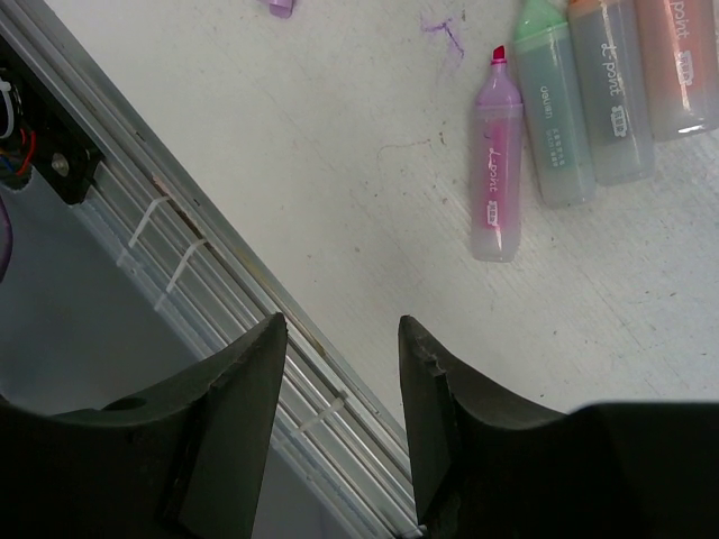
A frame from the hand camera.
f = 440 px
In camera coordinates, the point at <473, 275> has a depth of twenty-five centimetres.
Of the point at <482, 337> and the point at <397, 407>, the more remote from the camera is the point at <397, 407>.
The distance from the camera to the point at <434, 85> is twenty-three centimetres.
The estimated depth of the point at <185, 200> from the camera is thirty-five centimetres.
